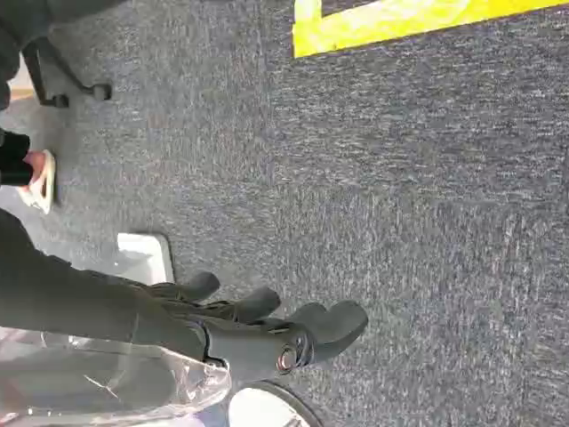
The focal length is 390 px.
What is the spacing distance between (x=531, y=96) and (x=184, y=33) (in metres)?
0.78

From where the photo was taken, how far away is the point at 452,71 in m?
0.61

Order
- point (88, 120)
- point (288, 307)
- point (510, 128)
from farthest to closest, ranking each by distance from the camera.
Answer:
1. point (88, 120)
2. point (288, 307)
3. point (510, 128)

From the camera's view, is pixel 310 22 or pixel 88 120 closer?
pixel 310 22

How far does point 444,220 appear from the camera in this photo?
66.0cm

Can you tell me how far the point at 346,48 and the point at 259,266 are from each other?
0.53 meters

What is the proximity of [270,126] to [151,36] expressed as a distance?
1.609 ft

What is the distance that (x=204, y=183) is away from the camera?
102.7 cm

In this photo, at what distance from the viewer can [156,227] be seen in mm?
1212

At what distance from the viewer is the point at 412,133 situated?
66.7 centimetres

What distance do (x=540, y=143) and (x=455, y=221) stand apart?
6.31 inches

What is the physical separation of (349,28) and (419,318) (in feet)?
1.77

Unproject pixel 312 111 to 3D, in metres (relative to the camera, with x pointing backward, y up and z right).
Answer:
(-0.779, 0.204, 0.054)

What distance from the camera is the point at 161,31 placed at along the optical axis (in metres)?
1.01

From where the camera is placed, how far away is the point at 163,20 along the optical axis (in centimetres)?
100.1

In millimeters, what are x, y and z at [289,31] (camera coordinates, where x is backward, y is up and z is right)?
(-777, 366, 8)

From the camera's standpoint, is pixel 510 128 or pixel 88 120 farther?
pixel 88 120

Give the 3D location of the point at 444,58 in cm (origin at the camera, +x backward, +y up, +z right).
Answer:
(-61.6, 24.1, 24.7)

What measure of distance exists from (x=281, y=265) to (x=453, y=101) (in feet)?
1.62

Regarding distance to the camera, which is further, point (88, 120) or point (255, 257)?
point (88, 120)

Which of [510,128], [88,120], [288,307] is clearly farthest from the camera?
[88,120]

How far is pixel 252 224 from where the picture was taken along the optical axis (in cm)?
94.5

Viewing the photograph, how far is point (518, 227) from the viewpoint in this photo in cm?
59.7
